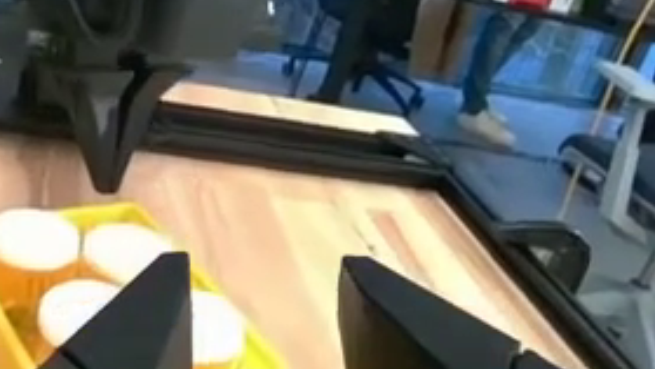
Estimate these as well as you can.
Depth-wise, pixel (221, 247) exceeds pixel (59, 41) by 7.7 inches.
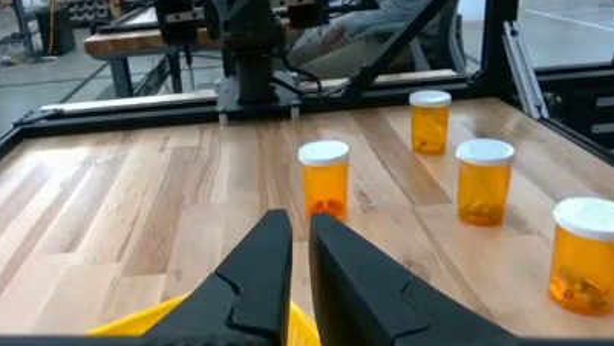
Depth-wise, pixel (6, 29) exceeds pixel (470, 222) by 173.3 inches.
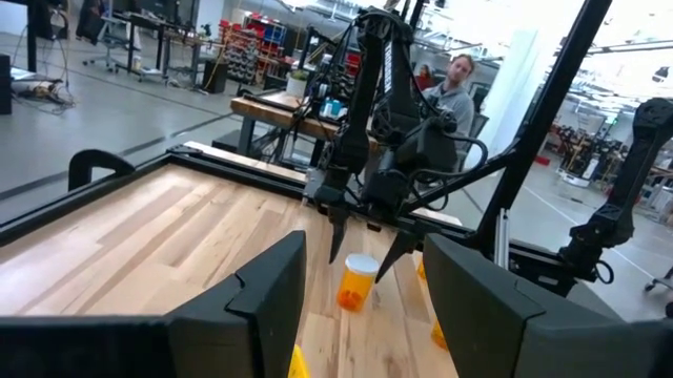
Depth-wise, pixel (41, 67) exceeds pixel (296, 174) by 111.7 inches.
